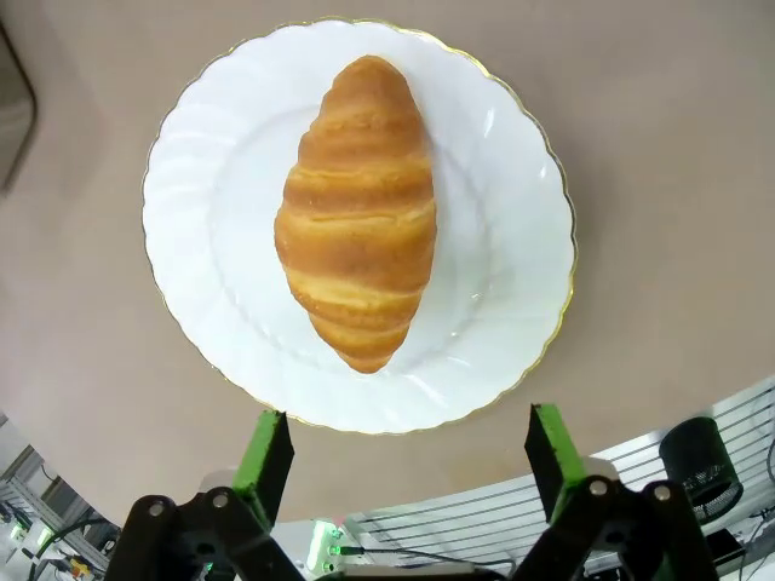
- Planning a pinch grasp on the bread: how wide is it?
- Approximately 2.5 inches.
